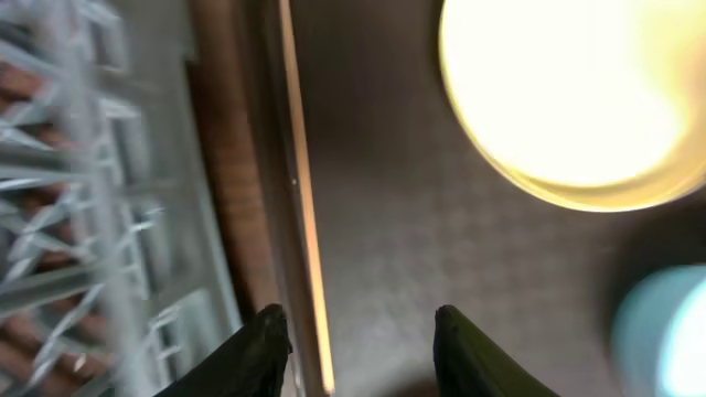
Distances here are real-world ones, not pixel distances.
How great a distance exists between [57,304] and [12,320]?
30 mm

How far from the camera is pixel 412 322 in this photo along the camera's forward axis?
8.06 inches

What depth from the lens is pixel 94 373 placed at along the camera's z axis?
7.38 inches

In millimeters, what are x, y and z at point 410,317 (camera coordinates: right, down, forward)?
(32, 68, 205)

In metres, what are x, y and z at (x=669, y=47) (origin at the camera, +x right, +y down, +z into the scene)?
(0.187, -0.090, 0.212)

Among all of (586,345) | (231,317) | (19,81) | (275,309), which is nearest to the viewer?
(275,309)

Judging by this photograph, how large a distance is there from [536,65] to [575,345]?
168mm

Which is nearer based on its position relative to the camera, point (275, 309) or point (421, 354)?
point (275, 309)

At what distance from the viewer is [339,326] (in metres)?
0.20

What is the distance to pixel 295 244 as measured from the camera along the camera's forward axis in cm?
19.9

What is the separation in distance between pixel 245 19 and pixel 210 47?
2.5 centimetres

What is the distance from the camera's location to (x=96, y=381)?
0.18 meters

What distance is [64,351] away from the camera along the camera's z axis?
0.18 m

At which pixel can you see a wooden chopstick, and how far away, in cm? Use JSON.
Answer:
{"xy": [303, 199], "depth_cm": 20.0}

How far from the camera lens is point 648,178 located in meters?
0.21

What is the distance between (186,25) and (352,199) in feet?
0.42

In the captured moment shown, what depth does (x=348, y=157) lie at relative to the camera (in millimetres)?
203

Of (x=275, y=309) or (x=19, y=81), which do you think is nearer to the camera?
(x=275, y=309)
